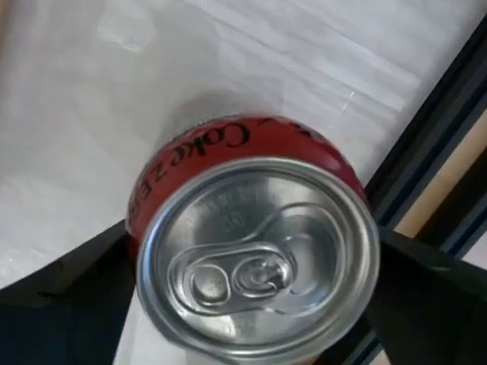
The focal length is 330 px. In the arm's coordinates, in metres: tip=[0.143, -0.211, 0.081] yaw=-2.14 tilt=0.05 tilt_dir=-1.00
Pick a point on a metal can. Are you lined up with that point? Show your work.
Metal can: pixel (252, 226)
Going straight down, the gripper lands at: (241, 238)
Offset right in the image ≈ -0.002 m
Offset up in the image ≈ 0.019 m
Image right, in the arm's axes = (cos(yaw), sin(yaw)) = (cos(-2.14), sin(-2.14)) = (-0.539, -0.842)
Image up, in the arm's axes = (-sin(yaw), cos(yaw)) = (0.842, -0.539)
Move = offset right × image right + offset up × image up = -0.002 × (-0.539, -0.842) + 0.019 × (0.842, -0.539) = (0.017, -0.009) m
Target = tip + move = (0.143, -0.211) + (0.017, -0.009) = (0.160, -0.220) m
Distance to move = √(0.017² + (-0.009)²) = 0.019 m
Lined up (within 0.02 m)? 0.019 < 0.02, so yes
